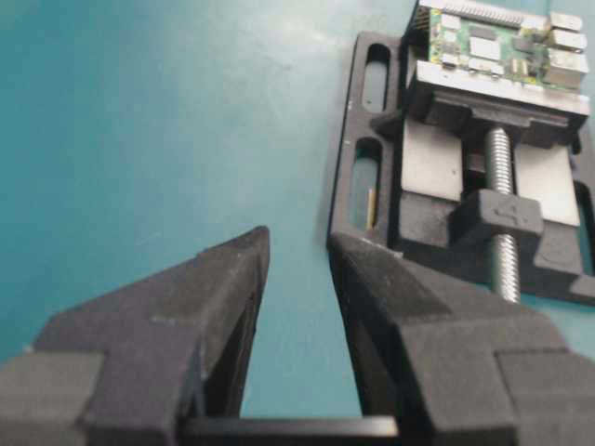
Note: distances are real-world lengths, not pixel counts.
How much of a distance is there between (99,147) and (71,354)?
28.6 centimetres

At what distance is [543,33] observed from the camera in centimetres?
36.9

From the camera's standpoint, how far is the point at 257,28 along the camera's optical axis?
42.9 cm

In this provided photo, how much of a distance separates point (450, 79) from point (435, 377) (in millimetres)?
295

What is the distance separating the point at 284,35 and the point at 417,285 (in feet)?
1.19

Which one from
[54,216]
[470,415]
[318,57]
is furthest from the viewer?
[318,57]

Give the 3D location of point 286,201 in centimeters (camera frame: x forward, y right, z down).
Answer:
(34.0, 0.0, -1.1)

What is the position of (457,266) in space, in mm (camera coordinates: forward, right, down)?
(316, 91, 25)

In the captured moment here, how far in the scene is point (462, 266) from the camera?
0.32m

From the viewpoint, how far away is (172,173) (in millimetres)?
340

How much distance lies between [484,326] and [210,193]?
268 mm

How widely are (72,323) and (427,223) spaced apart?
0.820 feet

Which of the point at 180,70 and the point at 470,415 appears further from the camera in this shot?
the point at 180,70

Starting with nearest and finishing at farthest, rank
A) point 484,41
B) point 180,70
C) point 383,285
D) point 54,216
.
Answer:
point 383,285 → point 54,216 → point 484,41 → point 180,70

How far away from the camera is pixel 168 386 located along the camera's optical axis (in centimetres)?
7.0

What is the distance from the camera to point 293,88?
0.40 metres

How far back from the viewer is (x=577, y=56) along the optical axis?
344 mm

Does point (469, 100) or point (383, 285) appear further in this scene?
point (469, 100)

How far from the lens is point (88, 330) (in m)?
0.08

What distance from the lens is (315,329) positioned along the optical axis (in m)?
0.30

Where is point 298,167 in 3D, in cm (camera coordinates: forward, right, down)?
(35.6, 0.7, -3.1)

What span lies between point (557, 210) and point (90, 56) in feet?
0.99

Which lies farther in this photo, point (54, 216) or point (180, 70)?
point (180, 70)
